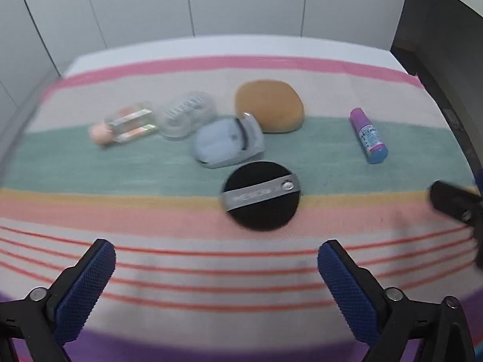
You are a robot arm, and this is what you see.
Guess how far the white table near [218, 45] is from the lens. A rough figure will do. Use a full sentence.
The estimated depth of the white table near [218, 45] from the camera is 306 mm.
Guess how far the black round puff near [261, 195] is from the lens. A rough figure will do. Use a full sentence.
The estimated depth of the black round puff near [261, 195] from the camera is 165 mm.
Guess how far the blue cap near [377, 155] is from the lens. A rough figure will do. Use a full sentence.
The estimated depth of the blue cap near [377, 155] from the camera is 180 mm.
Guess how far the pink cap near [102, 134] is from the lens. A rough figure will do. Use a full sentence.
The estimated depth of the pink cap near [102, 134] from the camera is 202 mm.
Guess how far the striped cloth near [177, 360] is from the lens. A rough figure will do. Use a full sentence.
The estimated depth of the striped cloth near [177, 360] from the camera is 118 mm.
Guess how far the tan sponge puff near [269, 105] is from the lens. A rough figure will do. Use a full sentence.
The estimated depth of the tan sponge puff near [269, 105] from the camera is 210 mm.
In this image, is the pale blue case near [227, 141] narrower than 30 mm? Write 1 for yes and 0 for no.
0
